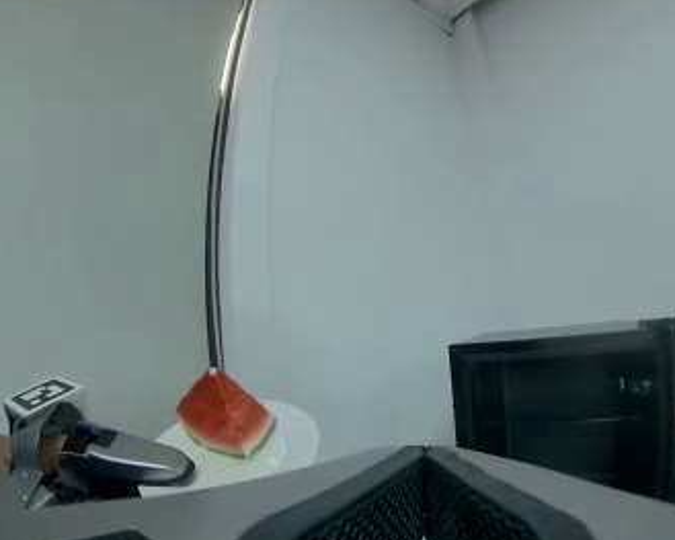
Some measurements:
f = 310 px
pixel (591, 228) vs pixel (487, 66), which is further away
Answer: pixel (487, 66)
I'd like the distance from the camera to pixel (345, 62).
Answer: approx. 109.8 centimeters
Tell me how far into the scene pixel (468, 309) sits, measured from the camera.
Answer: approx. 104.0 centimeters
If you stretched a string from pixel (468, 309) straight to pixel (456, 335), how long would it be?
Answer: approx. 11.8 centimeters
